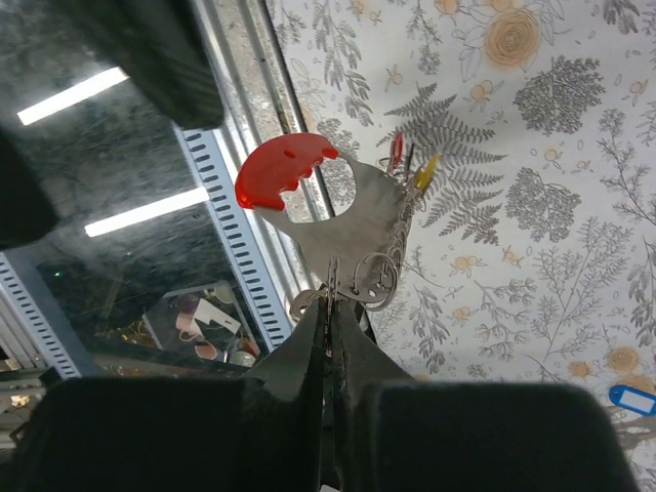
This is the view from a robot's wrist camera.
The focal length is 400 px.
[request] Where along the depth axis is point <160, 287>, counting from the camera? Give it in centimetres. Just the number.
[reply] 49.8
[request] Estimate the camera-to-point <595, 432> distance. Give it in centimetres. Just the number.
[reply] 3.1
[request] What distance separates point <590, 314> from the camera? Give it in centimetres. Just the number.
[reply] 38.0
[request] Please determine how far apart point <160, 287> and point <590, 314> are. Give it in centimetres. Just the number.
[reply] 47.6
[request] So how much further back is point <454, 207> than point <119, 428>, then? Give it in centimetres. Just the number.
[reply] 33.9
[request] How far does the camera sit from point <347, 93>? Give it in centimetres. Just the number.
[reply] 35.2
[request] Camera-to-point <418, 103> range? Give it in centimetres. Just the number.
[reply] 34.2
